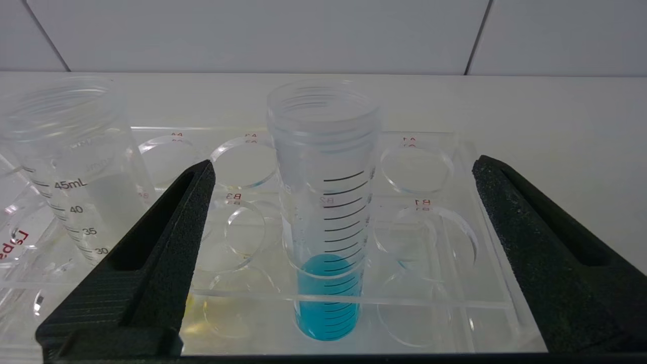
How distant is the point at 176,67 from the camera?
32.9cm

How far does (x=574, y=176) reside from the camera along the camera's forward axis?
0.767 feet

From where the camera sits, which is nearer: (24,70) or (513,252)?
(513,252)

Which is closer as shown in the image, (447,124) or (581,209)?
(581,209)

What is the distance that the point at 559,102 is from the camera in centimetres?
29.1

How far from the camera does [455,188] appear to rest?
0.226m

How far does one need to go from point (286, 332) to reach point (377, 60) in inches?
10.07

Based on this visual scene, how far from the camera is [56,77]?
1.075ft

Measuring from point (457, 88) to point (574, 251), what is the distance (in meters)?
0.258

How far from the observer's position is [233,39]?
0.999 feet

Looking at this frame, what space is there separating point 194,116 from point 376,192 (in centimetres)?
17.2

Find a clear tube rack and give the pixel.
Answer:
(445,263)

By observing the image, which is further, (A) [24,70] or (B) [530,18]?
(A) [24,70]

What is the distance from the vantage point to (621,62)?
1.022 ft

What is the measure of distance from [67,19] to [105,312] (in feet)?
1.138

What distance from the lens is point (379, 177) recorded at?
234 mm

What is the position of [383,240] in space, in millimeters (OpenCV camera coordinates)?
(39, 37, 198)

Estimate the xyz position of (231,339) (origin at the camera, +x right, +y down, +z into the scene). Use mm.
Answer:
(-45, 80, 163)
